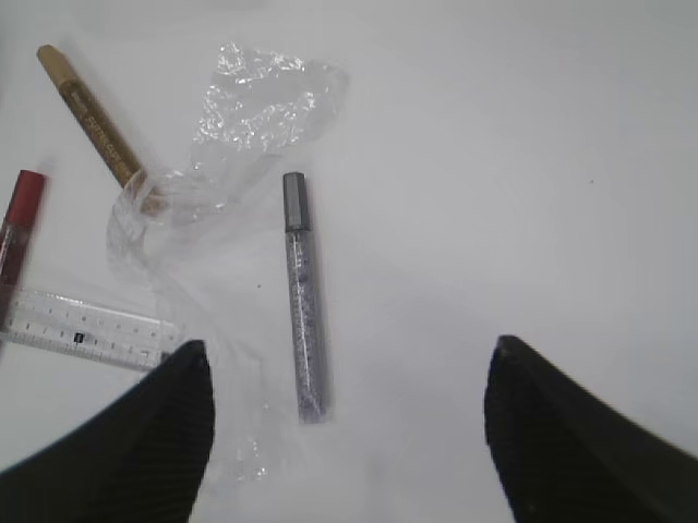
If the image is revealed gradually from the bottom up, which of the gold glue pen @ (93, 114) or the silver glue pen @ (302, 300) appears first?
The silver glue pen.
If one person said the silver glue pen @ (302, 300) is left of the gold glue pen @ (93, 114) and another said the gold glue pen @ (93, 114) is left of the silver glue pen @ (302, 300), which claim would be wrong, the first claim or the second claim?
The first claim.
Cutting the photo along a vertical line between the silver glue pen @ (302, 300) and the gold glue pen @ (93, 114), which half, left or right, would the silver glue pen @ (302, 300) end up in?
Right.
